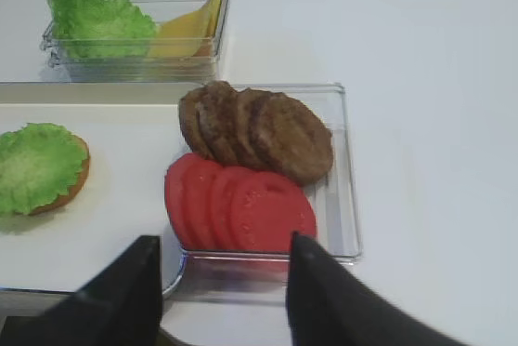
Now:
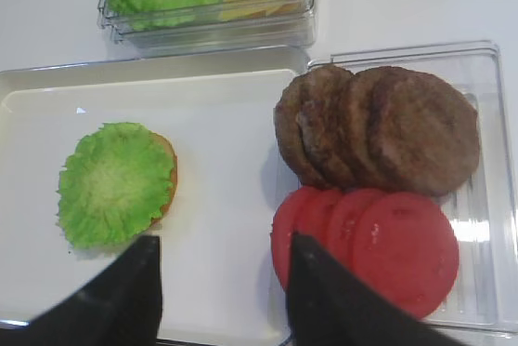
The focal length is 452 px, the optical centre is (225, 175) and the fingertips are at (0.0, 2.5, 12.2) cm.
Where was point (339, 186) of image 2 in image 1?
[224, 166]
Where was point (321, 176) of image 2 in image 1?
[211, 153]
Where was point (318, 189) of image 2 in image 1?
[206, 160]
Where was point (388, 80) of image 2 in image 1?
[266, 95]
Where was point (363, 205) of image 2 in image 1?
[242, 177]
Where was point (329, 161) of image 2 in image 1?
[218, 139]
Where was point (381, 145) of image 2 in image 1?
[258, 132]
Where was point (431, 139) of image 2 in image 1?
[296, 140]
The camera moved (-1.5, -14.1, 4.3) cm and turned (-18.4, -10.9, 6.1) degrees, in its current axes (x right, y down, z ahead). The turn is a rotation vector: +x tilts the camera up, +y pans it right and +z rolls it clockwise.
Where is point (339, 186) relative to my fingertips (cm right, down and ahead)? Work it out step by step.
Same point in image 1: (224, 166)
Lens distortion: small
With the camera's turn undone = (224, 166) rotated by (18.4, 10.9, -6.1) degrees = (305, 8)
Disparity in y = 8 - 186 = -178 px
Pixels from centre = 8 - 175 = -167 px
Depth = (focal length × move down - pixels from centre × move ahead) / disparity = (452 × (-14.1) - (-167) × 4.3) / (-178) = (-6373.2 - (-718.1)) / (-178) = -5655.1 / (-178) = 31.8 cm
Right of the camera = (x - centre x) × depth / focal length = (339 - 225) × 31.8 / 452 = 8.0 cm
Down from the camera = (y - centre y) × depth / focal length = (186 - 175) × 31.8 / 452 = 0.8 cm
Offset = (right, down, depth) - fingertips = (8.0, 0.8, 31.8) - (0.0, 2.5, 12.2) = (8.0, -1.7, 19.6) cm
Would closing now pinch that exact spot? no
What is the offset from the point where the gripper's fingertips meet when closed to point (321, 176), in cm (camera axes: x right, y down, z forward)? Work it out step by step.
Same point in image 1: (211, 153)
Lens distortion: small
With the camera's turn undone = (211, 153) rotated by (18.4, 10.9, -6.1) degrees = (290, -5)
Disparity in y = -5 - 176 = -181 px
Pixels from centre = -5 - 175 = -180 px
Depth = (focal length × move down - pixels from centre × move ahead) / disparity = (452 × (-14.1) - (-180) × 4.3) / (-181) = (-6373.2 - (-774)) / (-181) = -5599.2 / (-181) = 30.9 cm
Right of the camera = (x - centre x) × depth / focal length = (321 - 225) × 30.9 / 452 = 6.6 cm
Down from the camera = (y - centre y) × depth / focal length = (176 - 175) × 30.9 / 452 = 0.1 cm
Offset = (right, down, depth) - fingertips = (6.6, 0.1, 30.9) - (0.0, 2.5, 12.2) = (6.6, -2.4, 18.7) cm
Would closing now pinch that exact spot? no
